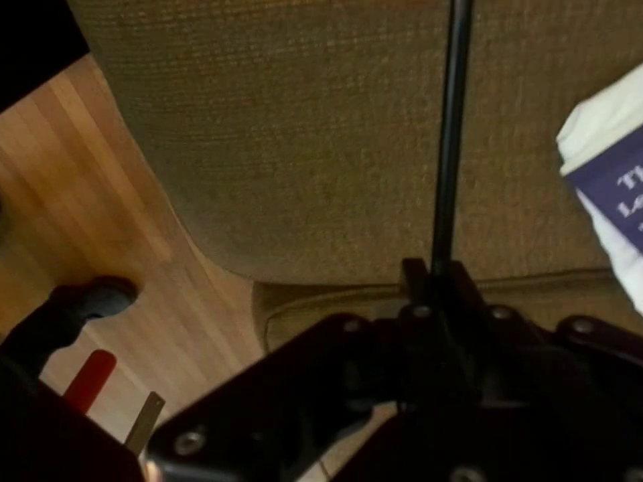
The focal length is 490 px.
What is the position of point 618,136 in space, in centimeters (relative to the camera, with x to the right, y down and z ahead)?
(16.5, -5.8, 26.8)

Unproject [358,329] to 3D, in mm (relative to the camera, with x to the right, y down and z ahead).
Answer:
(9, 21, 118)

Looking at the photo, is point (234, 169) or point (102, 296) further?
point (102, 296)

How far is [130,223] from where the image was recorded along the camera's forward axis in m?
1.131

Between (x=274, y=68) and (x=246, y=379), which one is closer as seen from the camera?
(x=246, y=379)

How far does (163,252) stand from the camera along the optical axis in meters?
1.184

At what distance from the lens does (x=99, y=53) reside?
296mm

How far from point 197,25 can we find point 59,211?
100.7cm

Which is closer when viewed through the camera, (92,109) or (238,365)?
(92,109)

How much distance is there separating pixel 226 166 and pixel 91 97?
70.7cm

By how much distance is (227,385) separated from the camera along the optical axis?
100 millimetres

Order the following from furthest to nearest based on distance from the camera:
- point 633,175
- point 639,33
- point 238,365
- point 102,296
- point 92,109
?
point 238,365 > point 102,296 > point 92,109 > point 633,175 > point 639,33

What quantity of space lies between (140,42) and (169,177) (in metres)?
0.100

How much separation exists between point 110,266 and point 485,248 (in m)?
1.090

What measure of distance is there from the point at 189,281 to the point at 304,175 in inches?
38.57

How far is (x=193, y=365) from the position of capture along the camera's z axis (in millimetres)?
1511

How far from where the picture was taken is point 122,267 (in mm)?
1240

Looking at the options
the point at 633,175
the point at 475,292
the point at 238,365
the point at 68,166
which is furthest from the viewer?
the point at 238,365

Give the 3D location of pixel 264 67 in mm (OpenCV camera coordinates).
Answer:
(-32, -99, 281)

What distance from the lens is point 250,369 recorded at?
105 mm

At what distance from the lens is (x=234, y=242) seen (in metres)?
0.393

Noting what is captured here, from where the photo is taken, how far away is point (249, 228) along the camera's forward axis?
37.8cm

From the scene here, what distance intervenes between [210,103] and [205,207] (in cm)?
9.2
